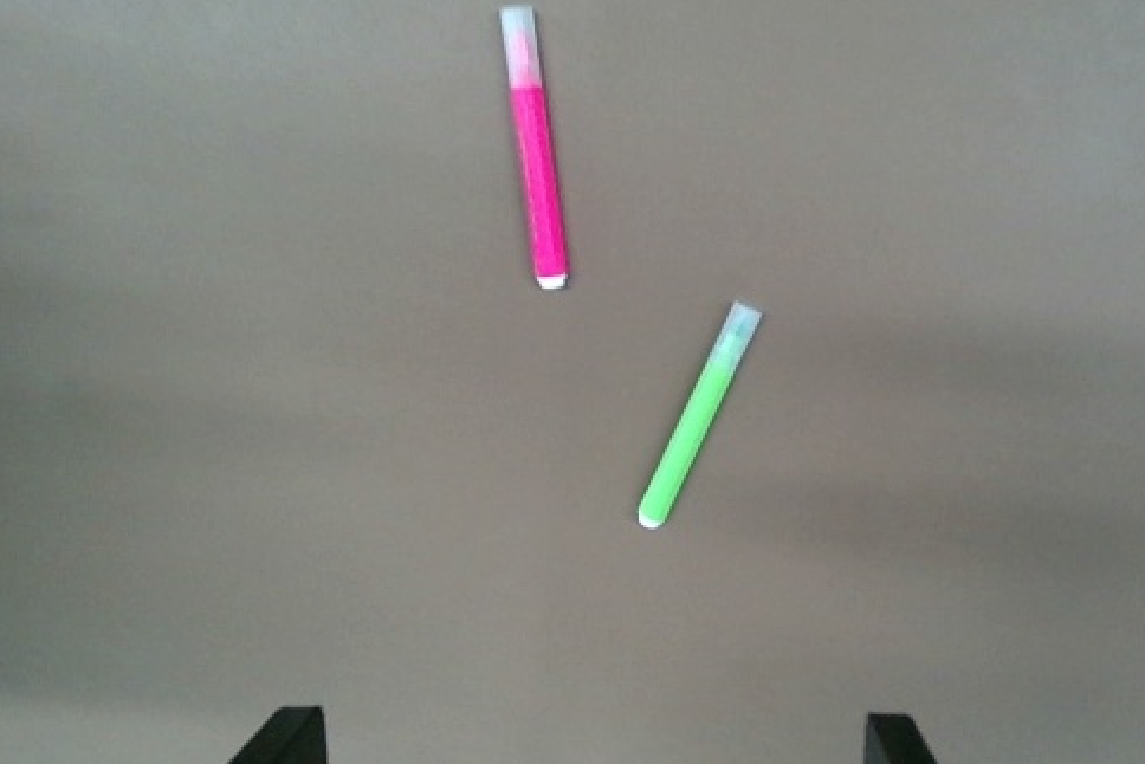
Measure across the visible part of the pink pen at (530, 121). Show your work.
True size ≈ 13.1 cm
Edge pixels: (516, 9), (553, 288)
Size in the image = √((553 − 516)² + (288 − 9)²) = 281 px
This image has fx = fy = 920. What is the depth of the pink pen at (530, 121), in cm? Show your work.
Depth = focal length × true size / size in the image = 920 × 13.1 / 281 = 42.9 cm
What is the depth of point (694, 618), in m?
0.53
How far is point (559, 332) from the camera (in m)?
0.48
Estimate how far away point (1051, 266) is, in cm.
46.6
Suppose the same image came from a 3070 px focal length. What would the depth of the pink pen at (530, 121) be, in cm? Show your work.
Depth = focal length × true size / size in the image = 3070 × 13.1 / 281 = 143.1 cm
